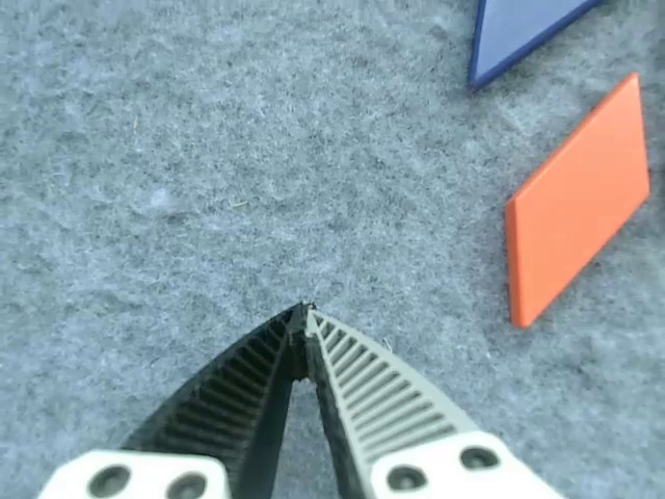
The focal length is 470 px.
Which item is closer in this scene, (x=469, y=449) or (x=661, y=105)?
(x=469, y=449)

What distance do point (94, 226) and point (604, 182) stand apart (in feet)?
0.470

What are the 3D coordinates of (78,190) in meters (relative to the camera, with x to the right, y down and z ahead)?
(-0.076, -0.018, 0.141)

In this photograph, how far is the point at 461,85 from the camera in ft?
0.449

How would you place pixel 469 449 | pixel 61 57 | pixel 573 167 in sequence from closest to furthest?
pixel 469 449
pixel 573 167
pixel 61 57

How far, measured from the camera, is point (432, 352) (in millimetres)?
131

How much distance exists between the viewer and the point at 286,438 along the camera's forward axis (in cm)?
13.1

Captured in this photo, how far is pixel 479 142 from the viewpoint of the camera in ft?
0.444

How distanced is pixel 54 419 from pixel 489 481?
4.86 inches

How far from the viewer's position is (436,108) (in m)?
0.137

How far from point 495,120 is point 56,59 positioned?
0.134 m

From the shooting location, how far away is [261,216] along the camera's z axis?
137mm

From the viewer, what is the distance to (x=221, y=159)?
139 mm

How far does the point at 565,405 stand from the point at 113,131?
0.151 meters

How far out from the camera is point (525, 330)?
0.130m

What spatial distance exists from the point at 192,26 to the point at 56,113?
0.049 meters

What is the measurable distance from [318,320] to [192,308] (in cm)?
3.9

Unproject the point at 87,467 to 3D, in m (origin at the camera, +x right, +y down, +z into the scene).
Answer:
(-0.037, 0.033, 0.071)

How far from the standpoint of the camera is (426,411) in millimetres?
86

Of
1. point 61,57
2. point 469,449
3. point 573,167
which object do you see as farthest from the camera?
point 61,57

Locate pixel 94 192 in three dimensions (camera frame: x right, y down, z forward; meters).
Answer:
(-0.071, -0.017, 0.141)

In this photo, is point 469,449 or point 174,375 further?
point 174,375

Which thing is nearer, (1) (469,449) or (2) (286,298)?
(1) (469,449)
